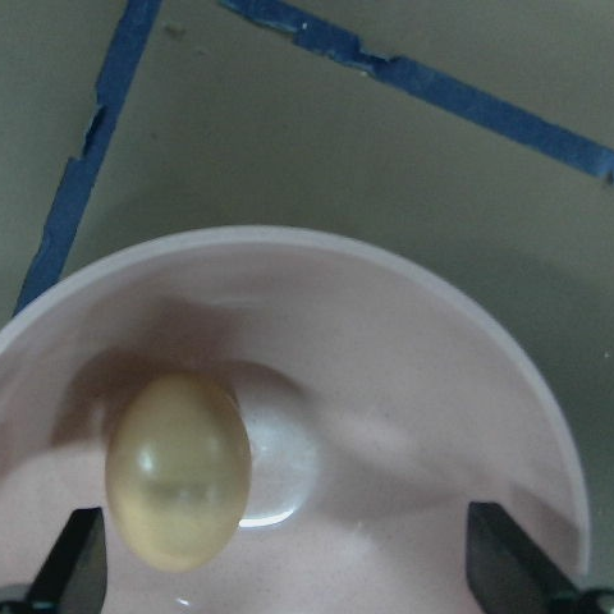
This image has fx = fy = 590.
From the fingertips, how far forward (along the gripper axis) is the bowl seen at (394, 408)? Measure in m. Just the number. 0.023
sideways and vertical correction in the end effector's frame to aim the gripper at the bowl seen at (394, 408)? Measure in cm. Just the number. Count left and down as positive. (-3.6, -2.5)
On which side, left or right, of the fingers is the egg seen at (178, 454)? left
